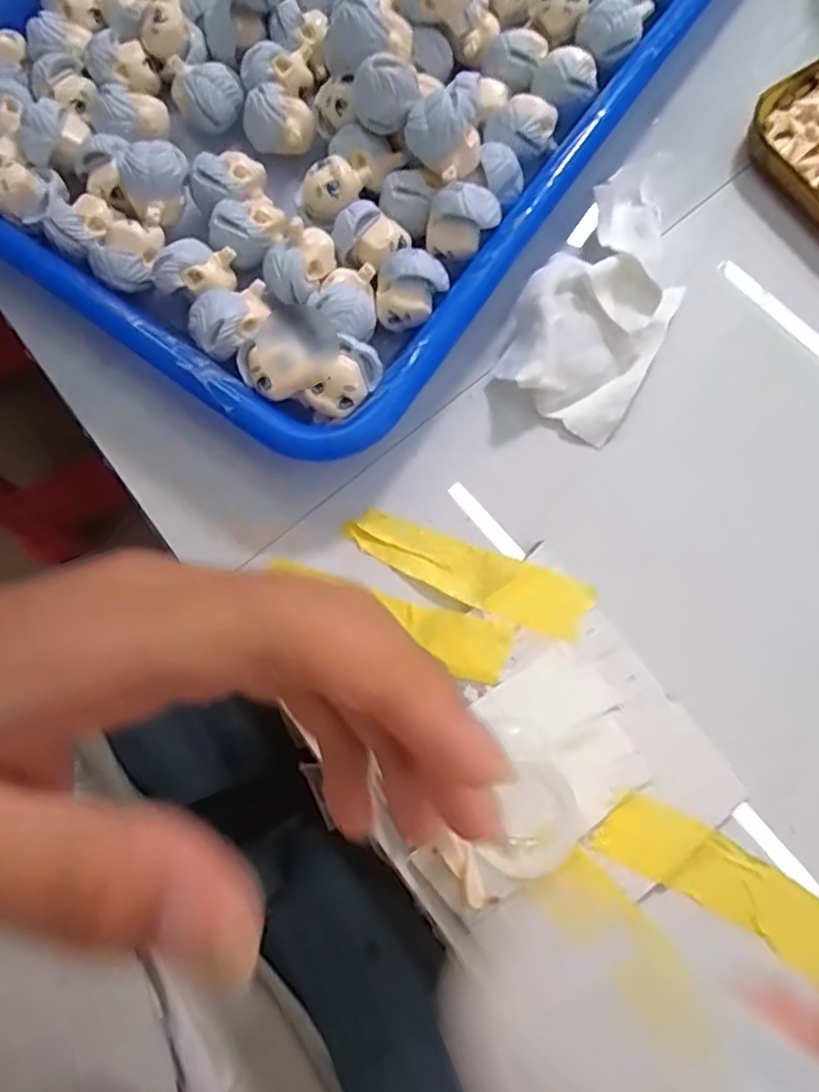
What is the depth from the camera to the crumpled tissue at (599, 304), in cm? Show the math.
Edges: (662, 159), (537, 411)
True span across the view ≈ 10.3 cm
Apparent span = √((662 − 537)² + (411 − 159)²) = 281 px
Focal length ≈ 640 px
Distance from the camera = focal length × true span ÷ apparent span = 640 × 10.3 ÷ 281 = 23.5 cm
